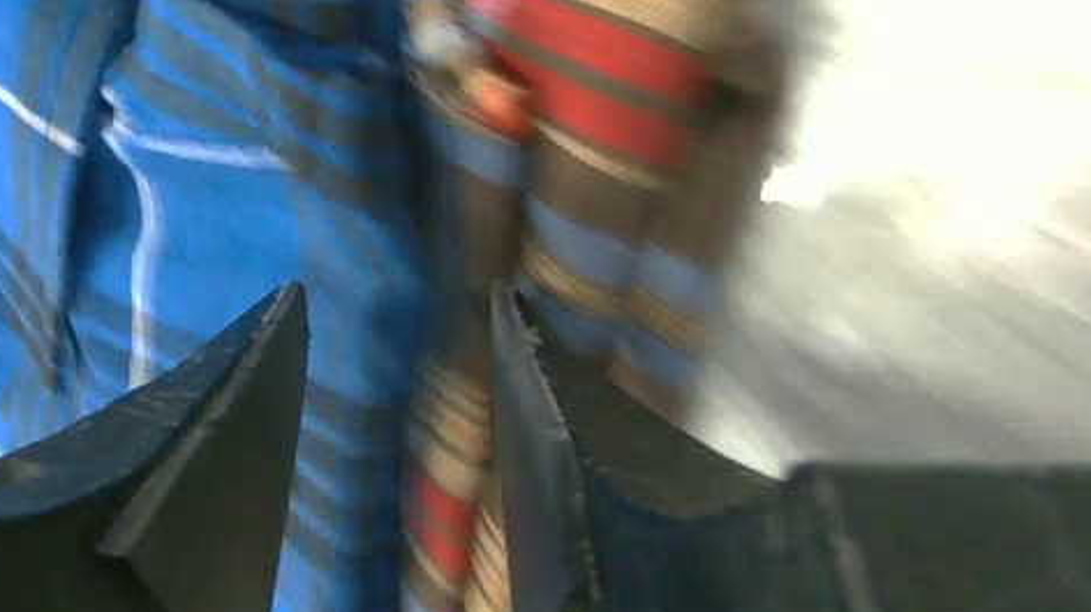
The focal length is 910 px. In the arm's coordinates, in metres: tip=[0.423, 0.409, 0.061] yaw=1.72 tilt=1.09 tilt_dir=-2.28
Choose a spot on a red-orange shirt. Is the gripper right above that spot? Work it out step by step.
Red-orange shirt: at (595, 109)
Going straight down, the gripper lands at: (395, 308)
Error right in the picture ≈ 0.030 m
Error up in the picture ≈ 0.033 m
Picture right, in the arm's axes = (cos(yaw), sin(yaw)) = (cos(1.72), sin(1.72)) = (-0.149, 0.989)
Picture up, in the arm's axes = (-sin(yaw), cos(yaw)) = (-0.989, -0.149)
Move = error right × picture right + error up × picture up = 0.030 × (-0.149, 0.989) + 0.033 × (-0.989, -0.149) = (-0.037, 0.025) m
Goal = tip + move = (0.423, 0.409) + (-0.037, 0.025) = (0.386, 0.434) m
Length of the move = √((-0.037)² + 0.025²) = 0.045 m
Lined up (within 0.02 m)? 0.045 ≥ 0.02, so no
